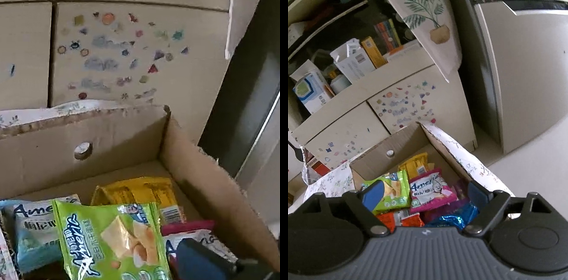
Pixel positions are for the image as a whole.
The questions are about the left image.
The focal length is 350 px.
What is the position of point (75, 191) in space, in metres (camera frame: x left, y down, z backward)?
(0.059, 0.048, -0.319)

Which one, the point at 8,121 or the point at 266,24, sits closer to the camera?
the point at 8,121

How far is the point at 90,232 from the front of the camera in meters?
0.207

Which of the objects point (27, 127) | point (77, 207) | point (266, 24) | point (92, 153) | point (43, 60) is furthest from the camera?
point (266, 24)

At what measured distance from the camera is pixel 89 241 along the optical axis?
202 mm

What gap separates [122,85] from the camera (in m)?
0.444

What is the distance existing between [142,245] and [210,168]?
12.1 centimetres

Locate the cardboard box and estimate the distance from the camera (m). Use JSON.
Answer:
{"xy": [203, 165], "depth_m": 0.324}

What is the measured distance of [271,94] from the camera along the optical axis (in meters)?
0.528

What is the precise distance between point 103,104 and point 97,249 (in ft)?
0.860

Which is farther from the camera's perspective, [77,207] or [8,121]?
[8,121]

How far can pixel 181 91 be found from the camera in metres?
0.493

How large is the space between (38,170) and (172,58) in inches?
9.46

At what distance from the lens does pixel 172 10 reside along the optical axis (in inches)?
15.59

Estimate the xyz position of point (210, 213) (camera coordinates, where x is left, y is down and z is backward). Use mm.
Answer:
(-68, 68, -322)

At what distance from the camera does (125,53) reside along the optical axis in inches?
16.23

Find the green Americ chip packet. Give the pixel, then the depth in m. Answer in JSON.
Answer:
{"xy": [114, 250], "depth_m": 0.208}

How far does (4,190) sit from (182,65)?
0.285m

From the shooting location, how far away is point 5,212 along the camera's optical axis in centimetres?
23.6
